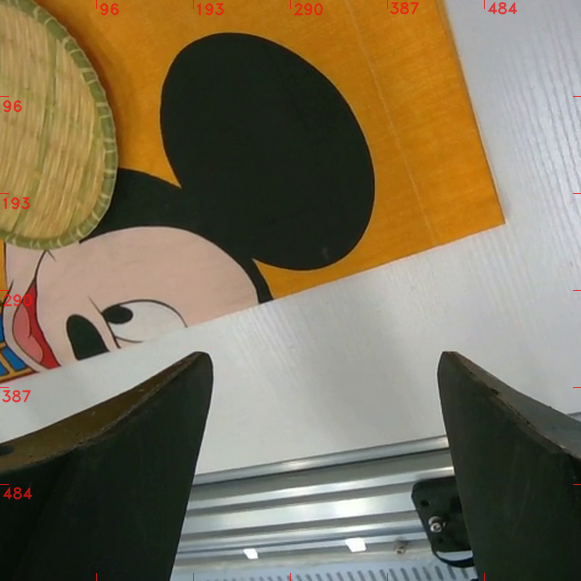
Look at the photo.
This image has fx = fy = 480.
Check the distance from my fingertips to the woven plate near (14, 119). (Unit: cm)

roughly 33.9 centimetres

